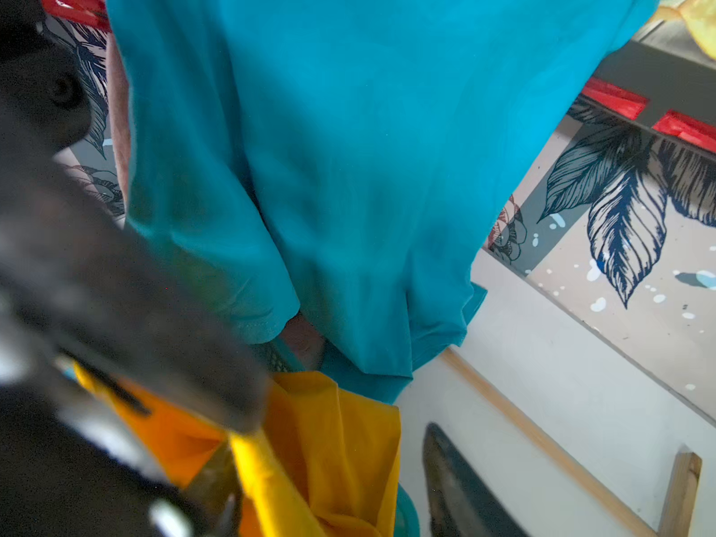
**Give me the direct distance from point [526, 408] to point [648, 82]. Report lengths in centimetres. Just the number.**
39.3

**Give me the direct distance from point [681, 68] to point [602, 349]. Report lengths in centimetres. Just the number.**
42.7

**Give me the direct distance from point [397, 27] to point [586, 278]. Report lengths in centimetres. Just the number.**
58.5

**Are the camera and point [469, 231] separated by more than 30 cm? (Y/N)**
Y

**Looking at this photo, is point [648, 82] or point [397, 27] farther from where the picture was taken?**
point [648, 82]

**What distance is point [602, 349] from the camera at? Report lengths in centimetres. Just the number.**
55.2

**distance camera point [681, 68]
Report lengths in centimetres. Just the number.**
26.7

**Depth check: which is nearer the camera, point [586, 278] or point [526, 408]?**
point [526, 408]

